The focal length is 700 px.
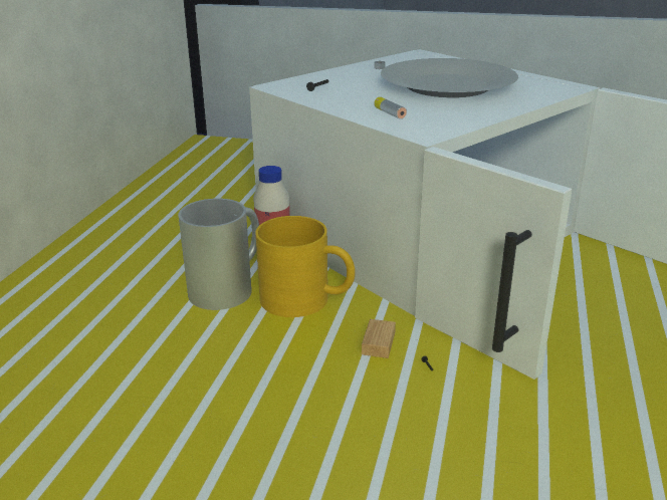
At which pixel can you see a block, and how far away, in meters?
(378, 338), 0.763 meters

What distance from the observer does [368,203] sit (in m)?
0.828

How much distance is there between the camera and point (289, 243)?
0.872 metres

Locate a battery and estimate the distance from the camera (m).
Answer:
[390,107], 0.816 m

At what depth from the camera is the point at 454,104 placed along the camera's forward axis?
86.0 centimetres

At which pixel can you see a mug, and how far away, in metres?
[217,252], 0.807 metres

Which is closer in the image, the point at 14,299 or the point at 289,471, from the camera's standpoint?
the point at 289,471

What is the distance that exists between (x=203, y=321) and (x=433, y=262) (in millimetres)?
277

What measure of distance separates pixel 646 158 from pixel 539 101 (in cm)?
16.3

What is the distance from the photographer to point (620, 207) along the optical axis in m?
0.950

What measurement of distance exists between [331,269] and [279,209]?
105 mm

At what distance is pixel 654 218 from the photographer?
921 millimetres

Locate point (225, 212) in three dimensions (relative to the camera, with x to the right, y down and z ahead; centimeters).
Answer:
(-13.4, -4.7, 86.4)

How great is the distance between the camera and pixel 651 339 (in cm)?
78.5

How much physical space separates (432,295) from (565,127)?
34.8cm

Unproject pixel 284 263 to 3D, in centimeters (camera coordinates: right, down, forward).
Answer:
(-5.5, 1.5, 79.4)

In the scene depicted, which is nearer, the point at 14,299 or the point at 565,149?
the point at 14,299

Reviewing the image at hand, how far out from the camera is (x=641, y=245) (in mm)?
947

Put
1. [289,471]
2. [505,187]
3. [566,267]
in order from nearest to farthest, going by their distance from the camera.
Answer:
[289,471] → [505,187] → [566,267]

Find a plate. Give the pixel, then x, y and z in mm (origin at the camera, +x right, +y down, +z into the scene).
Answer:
(449,76), at (160, -239, 964)

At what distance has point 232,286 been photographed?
835 mm
